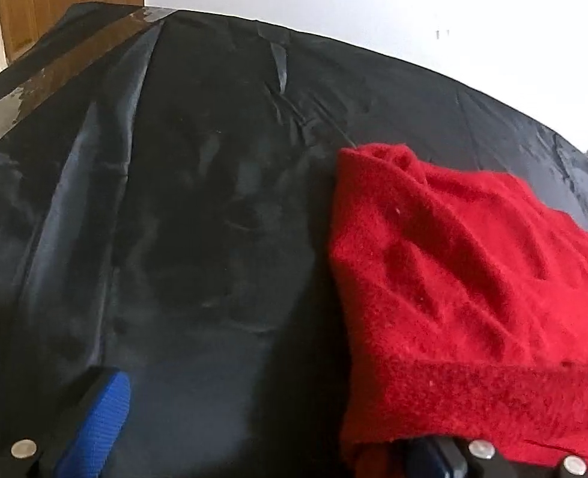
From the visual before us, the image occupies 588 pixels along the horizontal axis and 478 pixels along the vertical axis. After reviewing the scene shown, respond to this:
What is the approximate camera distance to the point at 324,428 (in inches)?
5.01

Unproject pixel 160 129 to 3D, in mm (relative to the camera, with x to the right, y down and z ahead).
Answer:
(-84, -72, 221)

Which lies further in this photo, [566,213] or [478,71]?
[478,71]

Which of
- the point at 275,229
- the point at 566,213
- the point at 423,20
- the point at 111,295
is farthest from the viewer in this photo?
the point at 423,20

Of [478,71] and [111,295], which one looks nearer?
[111,295]

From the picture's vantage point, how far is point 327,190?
21.4 centimetres

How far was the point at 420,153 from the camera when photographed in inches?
10.64

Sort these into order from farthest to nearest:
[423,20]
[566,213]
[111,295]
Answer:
1. [423,20]
2. [566,213]
3. [111,295]

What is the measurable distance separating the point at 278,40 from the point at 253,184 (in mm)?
244

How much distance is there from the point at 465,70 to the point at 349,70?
4.464 ft

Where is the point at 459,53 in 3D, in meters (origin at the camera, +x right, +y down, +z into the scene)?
(0.714, -0.793, 1.322)

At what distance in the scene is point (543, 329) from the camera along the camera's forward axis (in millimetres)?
167

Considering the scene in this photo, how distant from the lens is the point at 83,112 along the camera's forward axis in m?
0.221

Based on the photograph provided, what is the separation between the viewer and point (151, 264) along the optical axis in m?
0.157

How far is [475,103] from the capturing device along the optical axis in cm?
38.8

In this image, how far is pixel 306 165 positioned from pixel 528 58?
1.615 m

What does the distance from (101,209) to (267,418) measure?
0.423 ft

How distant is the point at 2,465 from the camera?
5.2 cm

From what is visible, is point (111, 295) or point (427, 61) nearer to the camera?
point (111, 295)

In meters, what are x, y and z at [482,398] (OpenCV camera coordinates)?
(0.061, 0.048, 0.098)

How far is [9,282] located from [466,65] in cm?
169.1

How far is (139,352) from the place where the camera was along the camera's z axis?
13.1 cm
